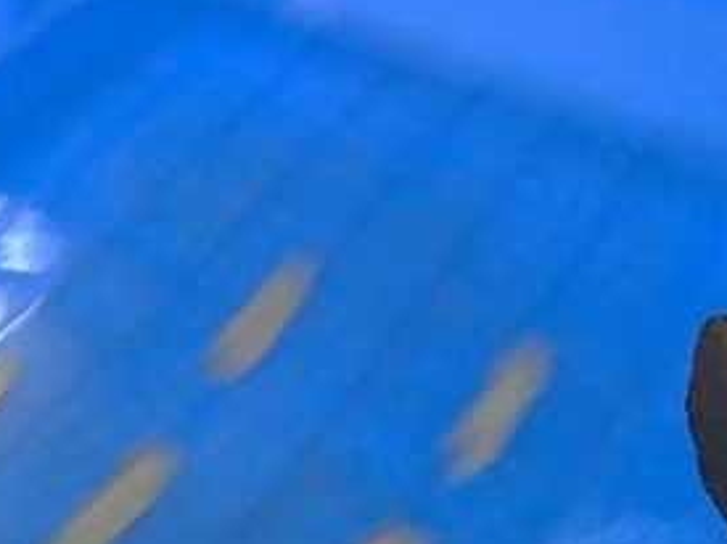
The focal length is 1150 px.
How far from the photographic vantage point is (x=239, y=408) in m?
0.30

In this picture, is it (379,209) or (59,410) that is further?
(379,209)

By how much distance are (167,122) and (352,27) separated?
9.2cm

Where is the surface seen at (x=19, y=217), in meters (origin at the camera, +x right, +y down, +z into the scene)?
(-0.105, -0.017, 0.341)

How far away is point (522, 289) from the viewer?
1.118 ft

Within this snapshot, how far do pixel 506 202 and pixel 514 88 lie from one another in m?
0.07

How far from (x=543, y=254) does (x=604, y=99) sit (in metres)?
0.08

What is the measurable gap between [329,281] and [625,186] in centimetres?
10.7

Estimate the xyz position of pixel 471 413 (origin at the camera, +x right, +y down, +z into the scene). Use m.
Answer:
(0.027, 0.037, 0.304)

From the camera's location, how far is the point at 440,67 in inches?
16.62

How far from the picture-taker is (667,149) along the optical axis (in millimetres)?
395

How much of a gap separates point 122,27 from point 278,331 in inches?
6.31

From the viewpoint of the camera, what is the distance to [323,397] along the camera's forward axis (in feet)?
1.00

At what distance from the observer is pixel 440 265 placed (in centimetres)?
34.6

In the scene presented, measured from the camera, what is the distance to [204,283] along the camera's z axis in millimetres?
329

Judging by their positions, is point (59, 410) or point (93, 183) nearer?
point (59, 410)

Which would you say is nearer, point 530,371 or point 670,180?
point 530,371

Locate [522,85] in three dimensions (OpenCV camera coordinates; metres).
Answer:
(0.055, -0.066, 0.418)

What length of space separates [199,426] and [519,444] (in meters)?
0.08

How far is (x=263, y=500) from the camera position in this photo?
0.918 ft

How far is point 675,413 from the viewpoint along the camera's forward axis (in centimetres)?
30.7
